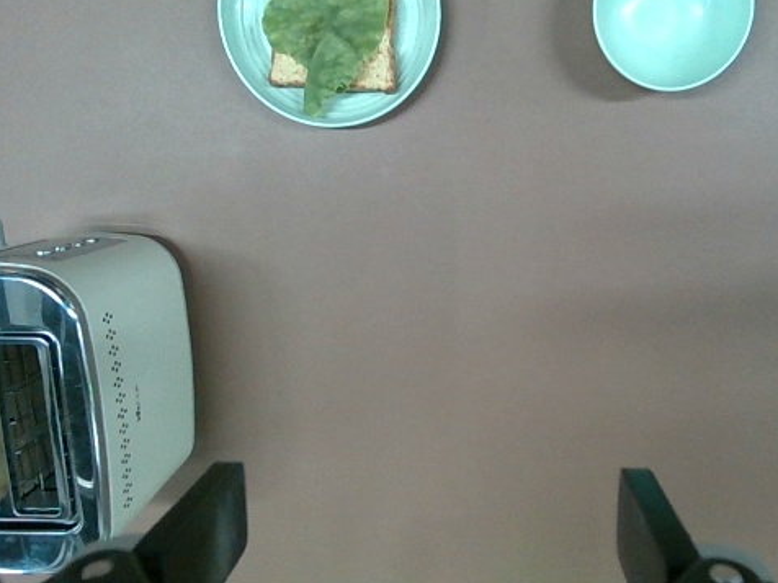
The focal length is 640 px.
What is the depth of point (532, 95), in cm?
59.5
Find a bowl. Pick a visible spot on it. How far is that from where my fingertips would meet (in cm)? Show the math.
Where the fingertips would meet: at (432, 502), depth ≈ 16.4 cm
Bowl: at (672, 12), depth ≈ 56.7 cm
Forward = object depth - fingertip depth = 56.7 - 16.4 = 40.3 cm
Right of the fingertips ≈ 19.0 cm
Down from the fingertips ≈ -28.9 cm
Total distance = sqrt(forward^2 + right^2 + down^2) = sqrt(40.3^2 + 19.0^2 + (-28.9)^2) = 53.1 cm
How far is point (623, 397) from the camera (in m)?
0.649
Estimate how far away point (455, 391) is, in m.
0.651
